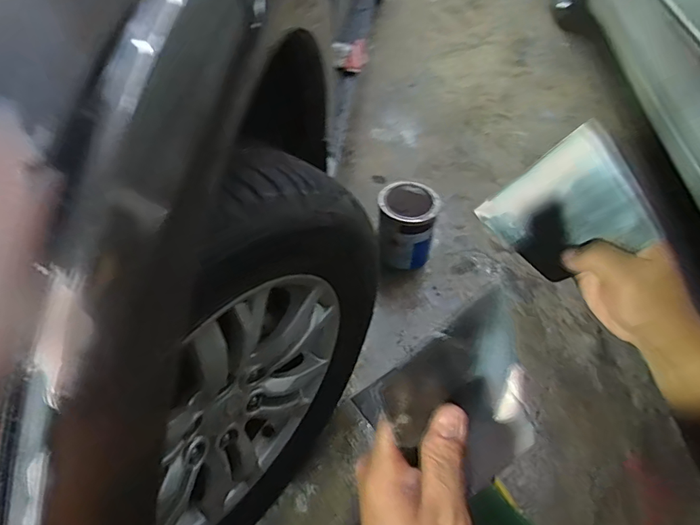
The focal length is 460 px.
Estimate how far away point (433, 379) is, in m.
0.28
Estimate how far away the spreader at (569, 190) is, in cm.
37.1
